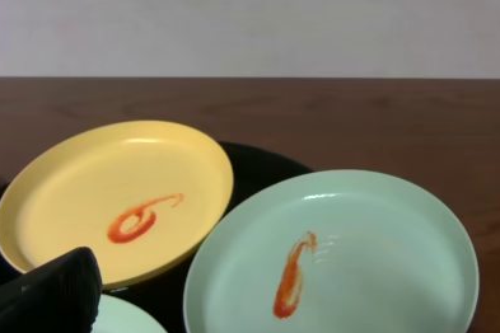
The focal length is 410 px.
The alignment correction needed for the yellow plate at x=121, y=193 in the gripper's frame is 15.6 centimetres to the left and 12.4 centimetres down.
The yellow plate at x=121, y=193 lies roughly 30.6 centimetres from the fingertips.
